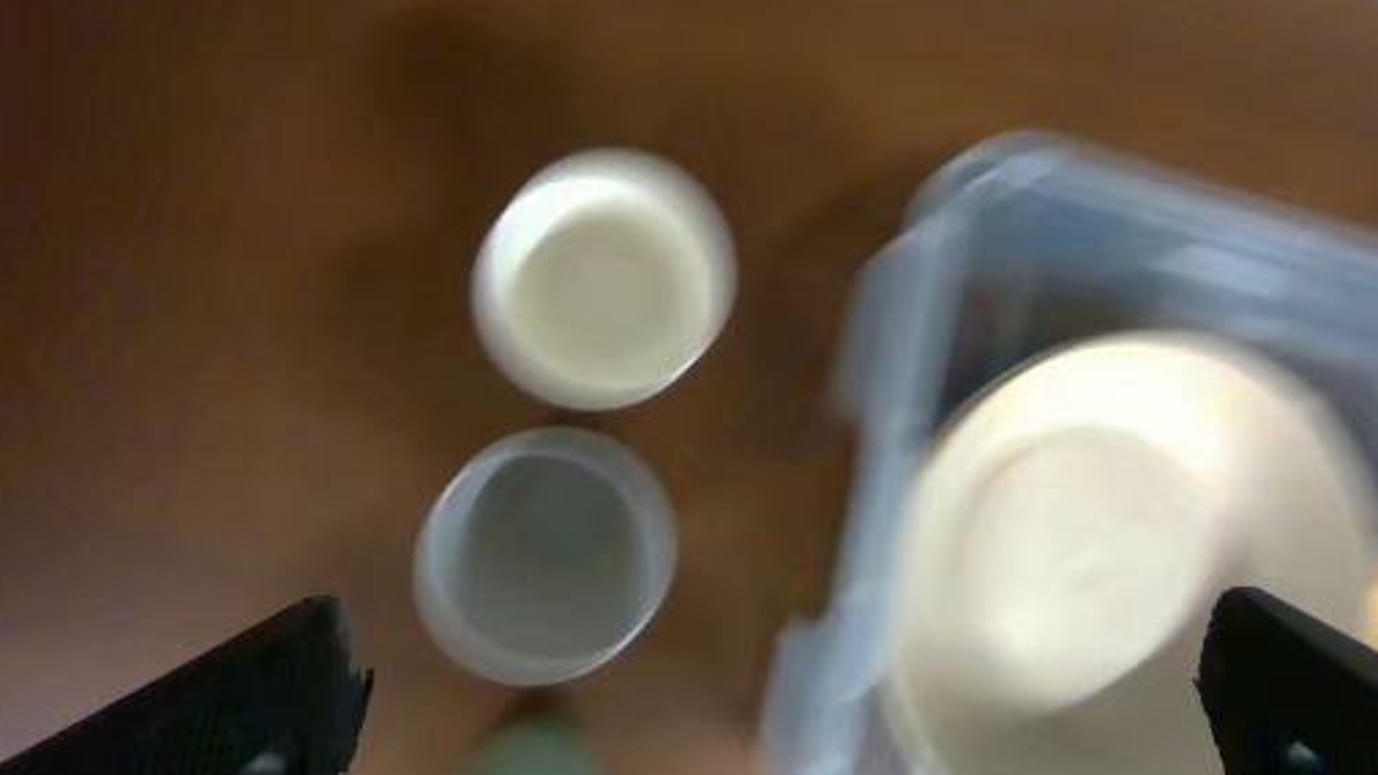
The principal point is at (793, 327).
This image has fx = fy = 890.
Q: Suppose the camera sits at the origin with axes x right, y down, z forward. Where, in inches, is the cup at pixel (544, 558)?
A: (-4.0, 3.7, 14.3)
